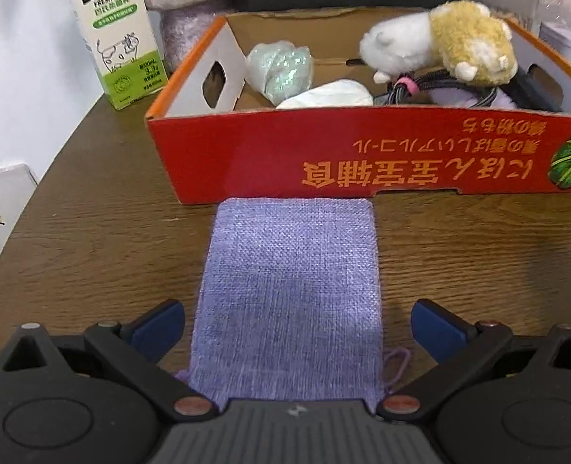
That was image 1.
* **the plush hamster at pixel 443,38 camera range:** 21.8 cm
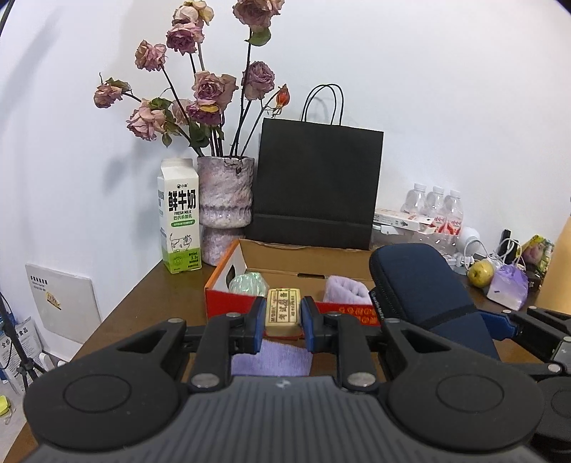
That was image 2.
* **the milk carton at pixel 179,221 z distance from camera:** 50.7 cm
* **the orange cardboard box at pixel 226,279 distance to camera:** 43.0 cm
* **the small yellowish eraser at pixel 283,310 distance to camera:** 13.4 cm
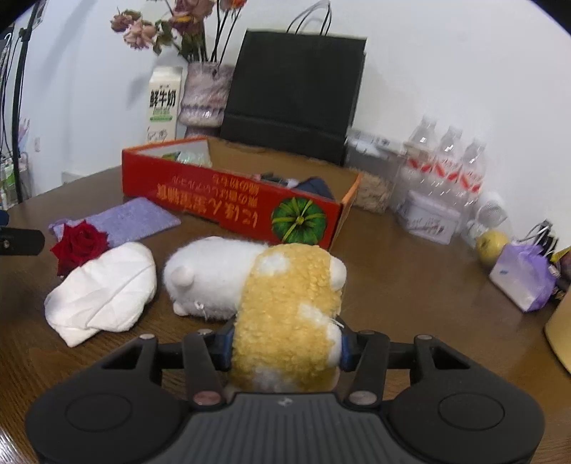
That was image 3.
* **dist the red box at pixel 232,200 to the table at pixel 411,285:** 23.1 cm
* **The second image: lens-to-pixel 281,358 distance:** 31.8 cm
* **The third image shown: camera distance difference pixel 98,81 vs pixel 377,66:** 19.6 cm
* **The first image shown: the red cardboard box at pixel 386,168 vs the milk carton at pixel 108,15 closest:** the red cardboard box
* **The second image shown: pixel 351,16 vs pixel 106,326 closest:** pixel 106,326
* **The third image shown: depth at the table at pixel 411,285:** 29.0 cm
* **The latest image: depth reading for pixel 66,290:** 15.3 cm
